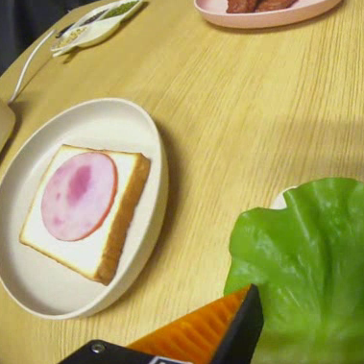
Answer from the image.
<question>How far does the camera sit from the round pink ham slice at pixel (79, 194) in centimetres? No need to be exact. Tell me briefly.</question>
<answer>Somewhere near 23cm.</answer>
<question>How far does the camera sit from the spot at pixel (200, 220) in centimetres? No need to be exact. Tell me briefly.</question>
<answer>Somewhere near 22cm.</answer>
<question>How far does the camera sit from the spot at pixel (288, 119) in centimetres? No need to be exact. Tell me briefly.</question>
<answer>Somewhere near 23cm.</answer>
